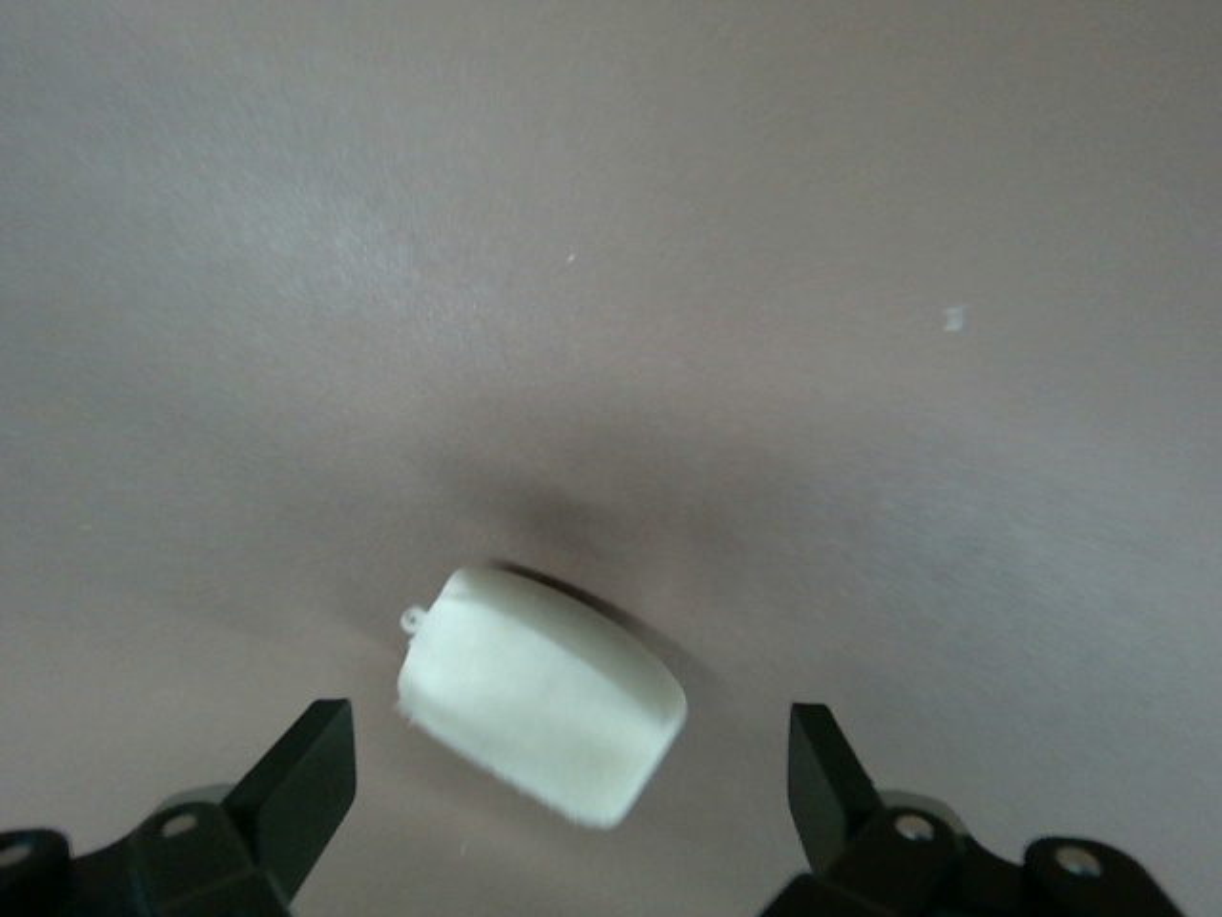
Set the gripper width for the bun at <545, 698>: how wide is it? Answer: Probably around 4.5 cm.
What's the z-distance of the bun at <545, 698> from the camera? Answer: Approximately 16.4 cm.
